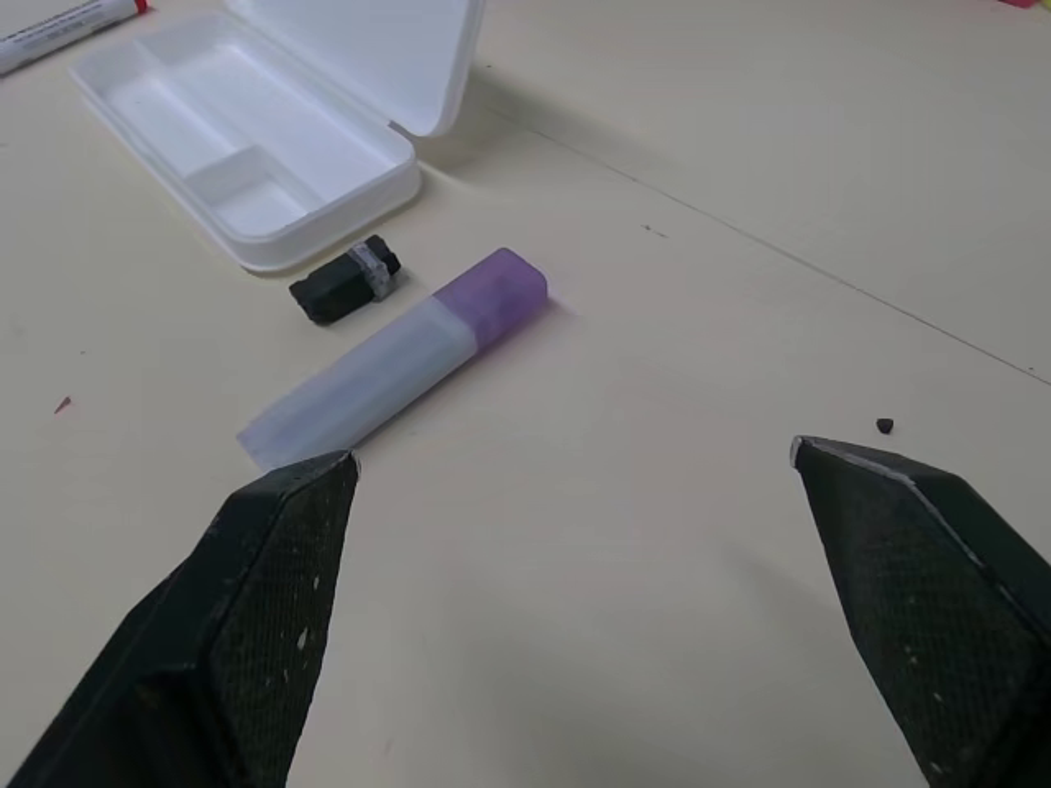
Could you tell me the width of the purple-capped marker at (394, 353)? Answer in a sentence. The physical width of the purple-capped marker at (394, 353) comes out to 27 millimeters.
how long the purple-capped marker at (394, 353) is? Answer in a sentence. Physically, the purple-capped marker at (394, 353) is about 116 millimeters in length.
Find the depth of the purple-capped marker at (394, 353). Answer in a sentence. The purple-capped marker at (394, 353) appears at a camera distance of 217 millimeters.
